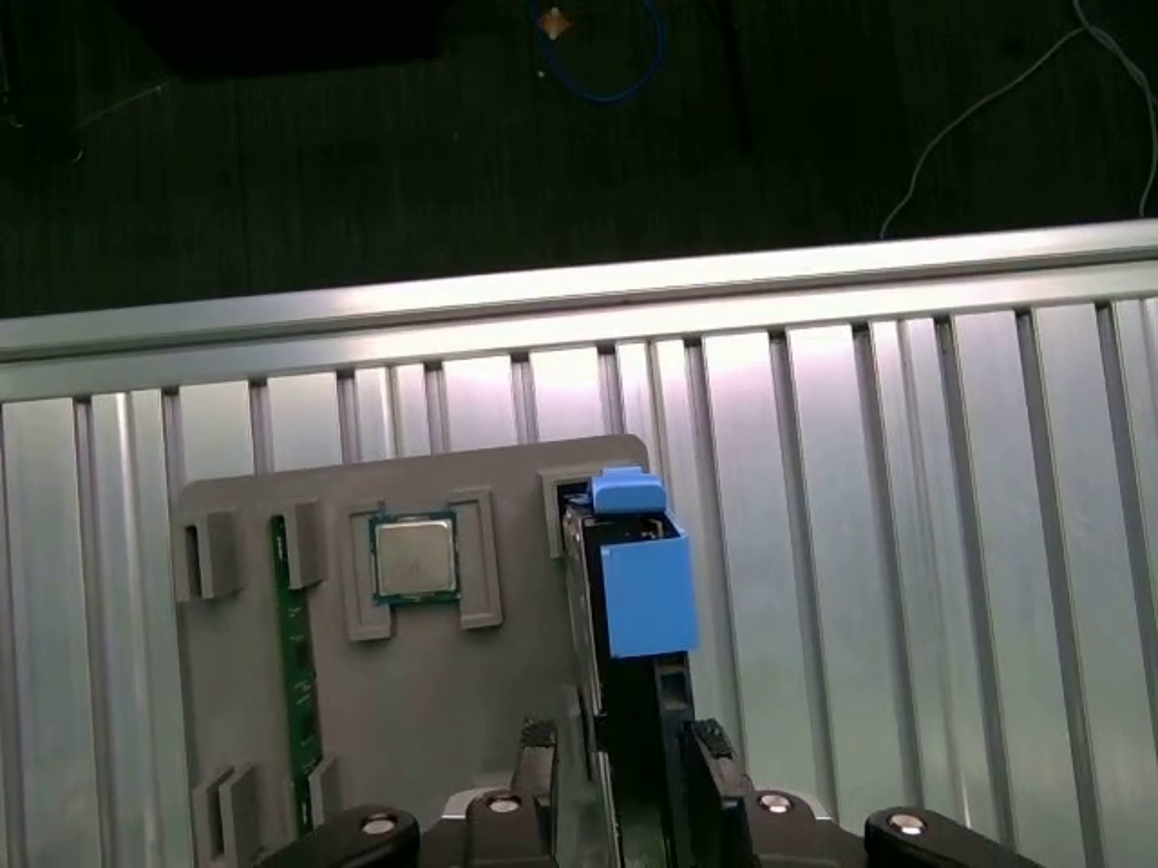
[INFO] the square metal-capped processor chip grasp width: 33 millimeters
[INFO] the thin green memory stick camera range: 293 millimeters
